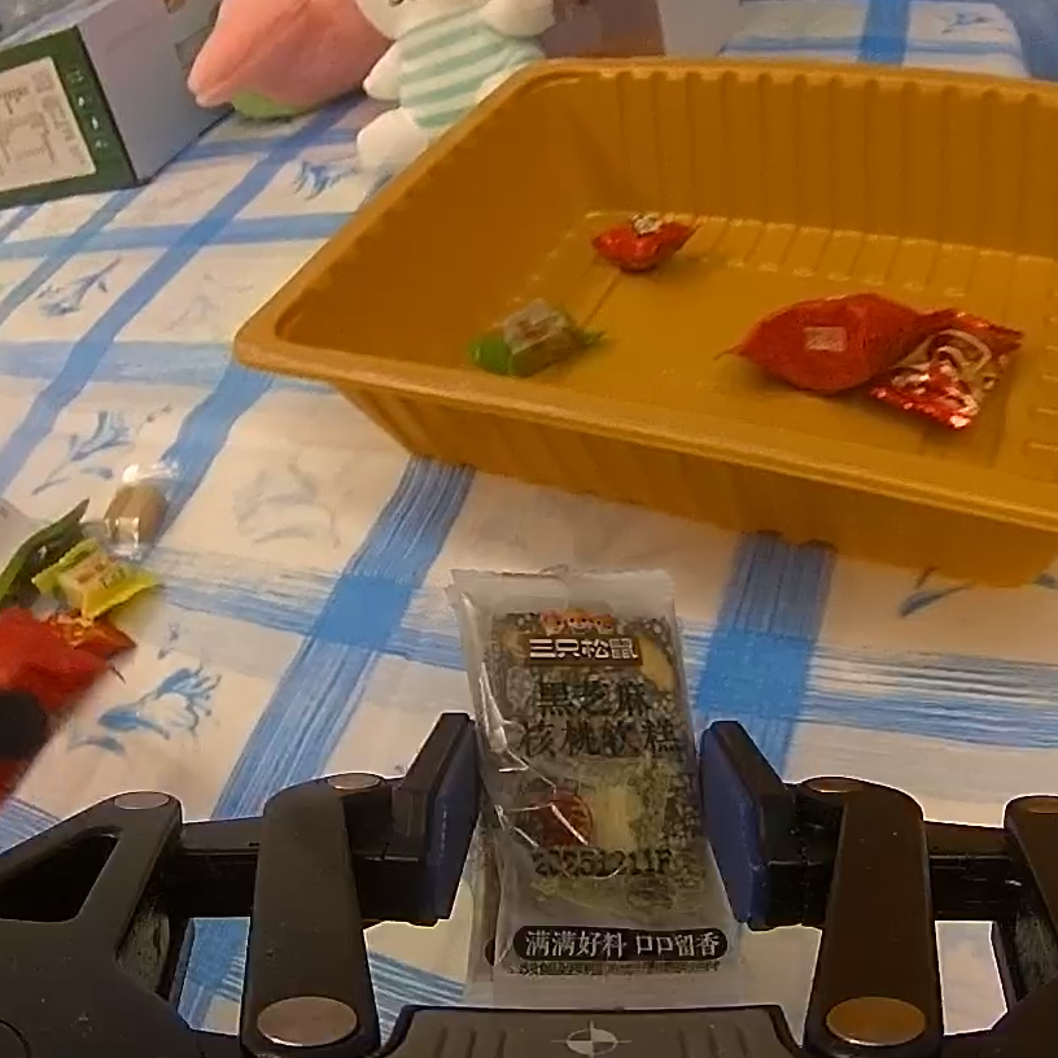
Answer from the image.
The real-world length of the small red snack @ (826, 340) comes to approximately 6 cm.
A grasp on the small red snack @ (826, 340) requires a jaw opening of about 3 cm.
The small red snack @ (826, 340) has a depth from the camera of 30 cm.
